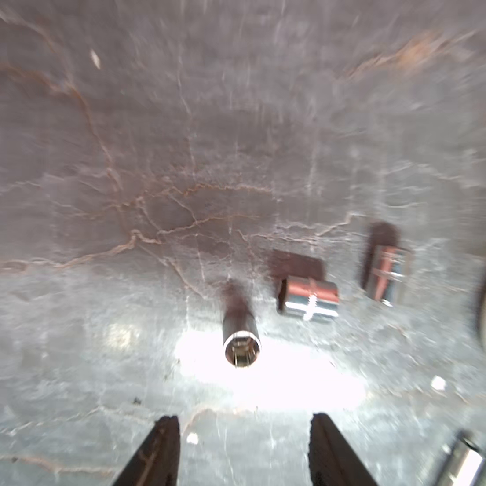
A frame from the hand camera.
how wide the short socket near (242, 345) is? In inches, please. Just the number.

0.6

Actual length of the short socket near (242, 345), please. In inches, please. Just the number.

1.1

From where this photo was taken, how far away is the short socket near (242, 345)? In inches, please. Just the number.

5.4

